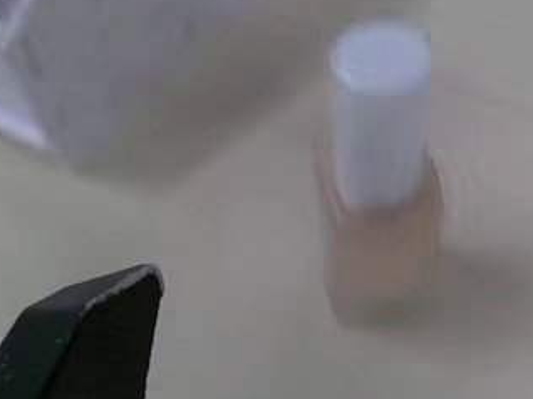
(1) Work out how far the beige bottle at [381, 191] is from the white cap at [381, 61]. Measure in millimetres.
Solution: 39
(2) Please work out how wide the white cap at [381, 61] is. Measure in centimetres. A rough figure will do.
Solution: 2
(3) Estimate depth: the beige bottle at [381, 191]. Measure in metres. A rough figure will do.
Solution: 0.17
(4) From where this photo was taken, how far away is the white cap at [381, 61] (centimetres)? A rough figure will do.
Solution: 15
